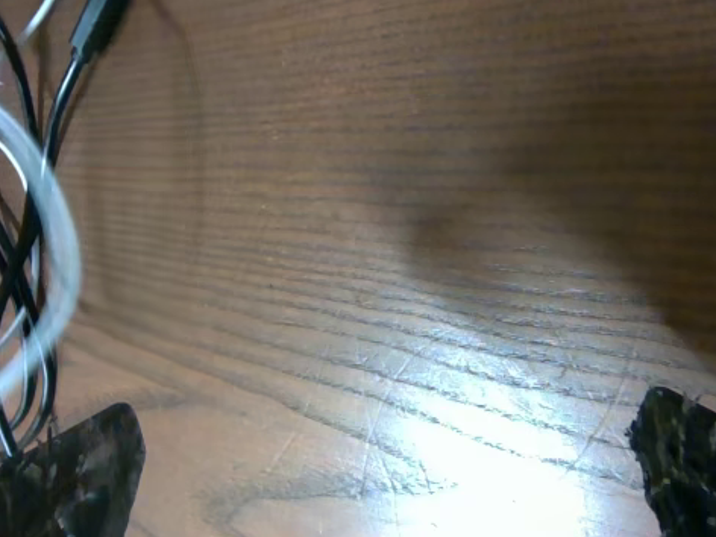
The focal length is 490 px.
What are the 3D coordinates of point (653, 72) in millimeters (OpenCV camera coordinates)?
(69, -46, 112)

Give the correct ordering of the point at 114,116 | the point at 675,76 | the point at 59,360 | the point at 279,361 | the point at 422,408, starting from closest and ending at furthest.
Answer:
the point at 675,76 → the point at 422,408 → the point at 279,361 → the point at 114,116 → the point at 59,360

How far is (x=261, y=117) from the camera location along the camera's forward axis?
0.17 metres

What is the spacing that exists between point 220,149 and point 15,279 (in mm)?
149

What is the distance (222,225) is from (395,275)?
71 millimetres

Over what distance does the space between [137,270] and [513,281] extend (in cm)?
15.2

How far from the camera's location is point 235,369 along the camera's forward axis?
0.18 meters

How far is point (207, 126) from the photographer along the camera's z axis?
7.09 inches

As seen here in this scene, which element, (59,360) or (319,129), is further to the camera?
(59,360)

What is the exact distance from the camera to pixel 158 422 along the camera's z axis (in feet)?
0.68

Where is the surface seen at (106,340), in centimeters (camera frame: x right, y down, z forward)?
(-11.0, 3.2, 21.9)

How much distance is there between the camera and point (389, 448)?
15.6 cm

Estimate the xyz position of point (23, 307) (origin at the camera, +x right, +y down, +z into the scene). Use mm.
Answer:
(-167, 19, 250)

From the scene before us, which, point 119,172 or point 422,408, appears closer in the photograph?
point 422,408

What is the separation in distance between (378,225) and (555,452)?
0.08 metres

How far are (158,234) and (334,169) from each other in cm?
8.5

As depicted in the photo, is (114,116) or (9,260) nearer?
(114,116)

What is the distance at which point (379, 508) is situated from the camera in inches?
6.28

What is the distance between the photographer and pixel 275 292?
172 millimetres

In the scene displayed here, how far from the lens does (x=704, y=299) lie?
0.11m

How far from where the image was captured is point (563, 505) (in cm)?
13.1

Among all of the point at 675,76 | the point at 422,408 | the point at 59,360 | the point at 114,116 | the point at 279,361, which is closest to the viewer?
the point at 675,76

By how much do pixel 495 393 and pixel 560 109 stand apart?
0.256 ft
